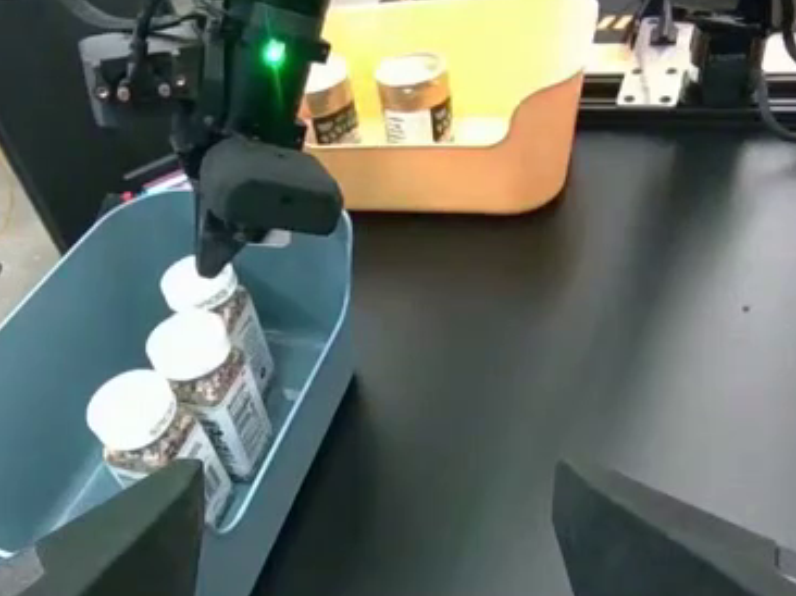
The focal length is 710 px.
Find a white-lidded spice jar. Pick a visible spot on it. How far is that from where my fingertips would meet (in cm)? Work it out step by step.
Where the fingertips would meet: pixel (382, 486), depth ~ 11.0 cm
White-lidded spice jar: pixel (196, 359), depth ~ 38.5 cm
Forward = object depth - fingertip depth = 38.5 - 11.0 = 27.5 cm
Right of the fingertips ~ -7.6 cm
Down from the fingertips ~ -2.1 cm
Distance = sqrt(forward**2 + right**2 + down**2) = sqrt(27.5**2 + (-7.6)**2 + (-2.1)**2) = 28.6 cm
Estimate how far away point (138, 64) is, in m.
0.32
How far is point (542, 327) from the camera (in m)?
0.49
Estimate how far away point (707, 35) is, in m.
0.58
